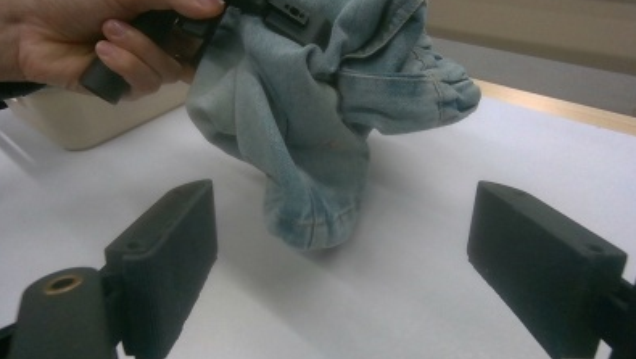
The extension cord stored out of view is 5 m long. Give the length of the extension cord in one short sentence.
The extension cord is 5 m long.
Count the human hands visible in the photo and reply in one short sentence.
There is one human hand visible.
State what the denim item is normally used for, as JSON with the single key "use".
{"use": "being worn as clothing"}
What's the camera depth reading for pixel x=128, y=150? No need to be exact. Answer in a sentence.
It's roughly 15 inches from the lens.
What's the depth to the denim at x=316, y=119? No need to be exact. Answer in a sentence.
It's roughly 8 inches from the lens.
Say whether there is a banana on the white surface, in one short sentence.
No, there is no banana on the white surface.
